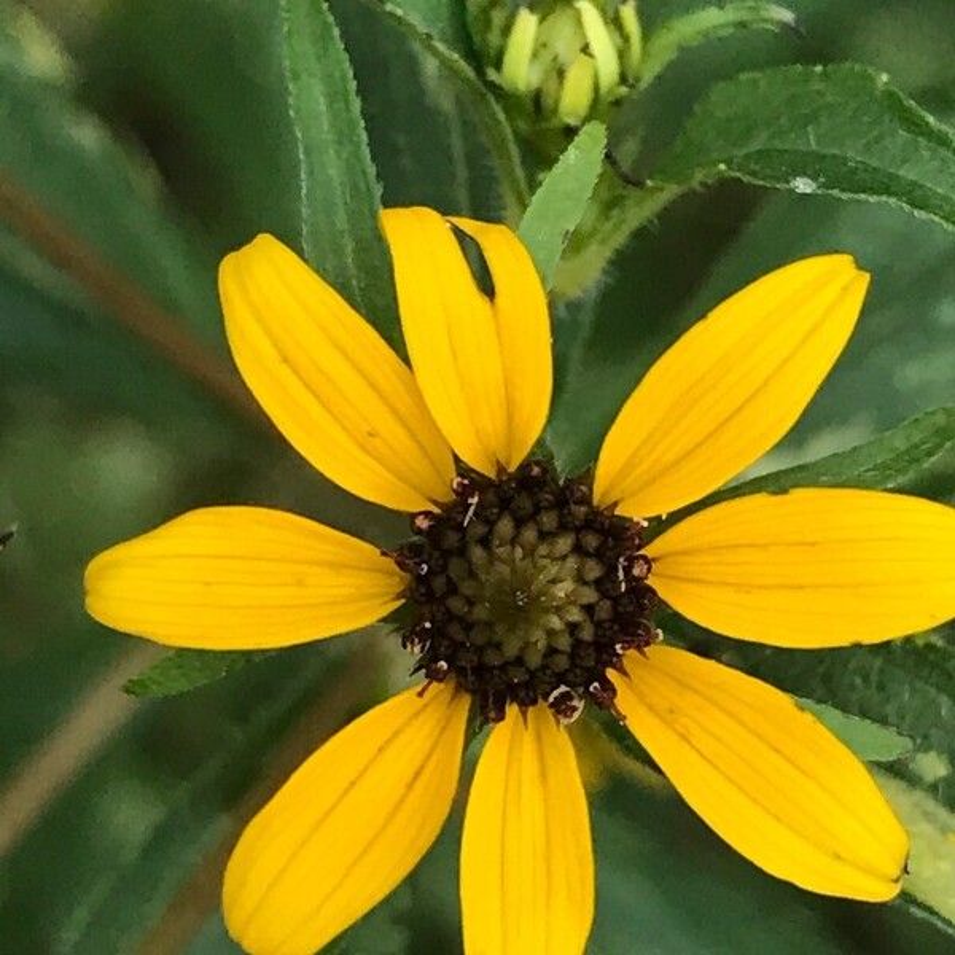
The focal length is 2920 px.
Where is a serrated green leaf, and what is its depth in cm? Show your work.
Position in the image: (865, 462)
Endpoints: (696, 506), (954, 436)
Apparent size = √((954 - 696)² + (506 - 436)²) = 267 px
True size ≈ 1.3 cm
Distance = focal length × true size / apparent size = 2920 × 1.3 / 267 = 14.2 cm
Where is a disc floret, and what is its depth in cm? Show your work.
Position in the image: (526, 591)
Endpoints: (414, 518), (621, 654)
Apparent size = √((621 - 414)² + (654 - 518)²) = 248 px
True size ≈ 1.2 cm
Distance = focal length × true size / apparent size = 2920 × 1.2 / 248 = 14.1 cm
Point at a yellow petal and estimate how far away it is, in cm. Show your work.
Position in the image: (242, 581)
Endpoints: (86, 584), (405, 578)
Apparent size = √((405 - 86)² + (584 - 578)²) = 319 px
True size ≈ 1.5 cm
Distance = focal length × true size / apparent size = 2920 × 1.5 / 319 = 13.7 cm
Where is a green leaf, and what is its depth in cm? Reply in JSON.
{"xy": [562, 199], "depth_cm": 13.8}
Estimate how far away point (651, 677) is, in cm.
14.2
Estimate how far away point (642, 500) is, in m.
0.14
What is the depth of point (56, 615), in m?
0.20
